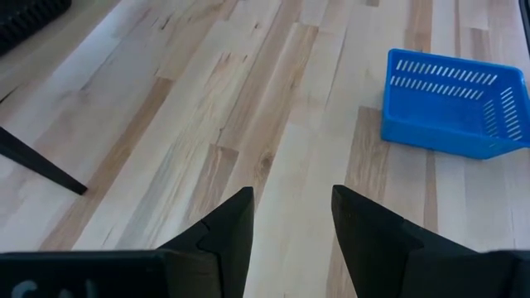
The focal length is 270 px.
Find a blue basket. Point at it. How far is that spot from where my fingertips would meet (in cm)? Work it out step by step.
Where the fingertips would meet: pixel (292, 198), depth ≈ 11.0 cm
Blue basket: pixel (457, 108), depth ≈ 36.3 cm
Forward = object depth − fingertip depth = 36.3 − 11.0 = 25.3 cm
Right of the fingertips ≈ 25.0 cm
Down from the fingertips ≈ -7.9 cm
Straight-line distance = √(forward² + right² + down²) = √(25.3² + 25.0² + (-7.9)²) = 36.4 cm
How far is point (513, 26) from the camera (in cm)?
44.3
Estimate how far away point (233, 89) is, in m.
0.388
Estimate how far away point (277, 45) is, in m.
0.431
